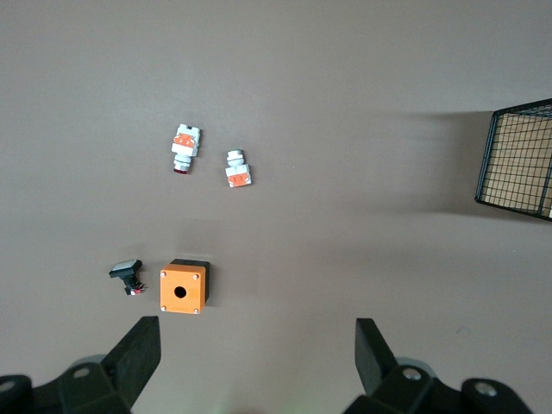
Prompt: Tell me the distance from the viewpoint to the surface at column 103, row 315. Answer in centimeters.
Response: Around 66.3 cm.

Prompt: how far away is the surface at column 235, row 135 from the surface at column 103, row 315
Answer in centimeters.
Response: Around 44.2 cm.

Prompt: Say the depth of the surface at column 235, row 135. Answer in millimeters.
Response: Around 591 mm.

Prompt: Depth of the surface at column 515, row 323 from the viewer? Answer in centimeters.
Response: Around 61.8 cm.

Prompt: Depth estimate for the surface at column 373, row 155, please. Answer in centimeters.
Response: Around 58.3 cm.

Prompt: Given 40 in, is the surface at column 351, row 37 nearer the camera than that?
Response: Yes.

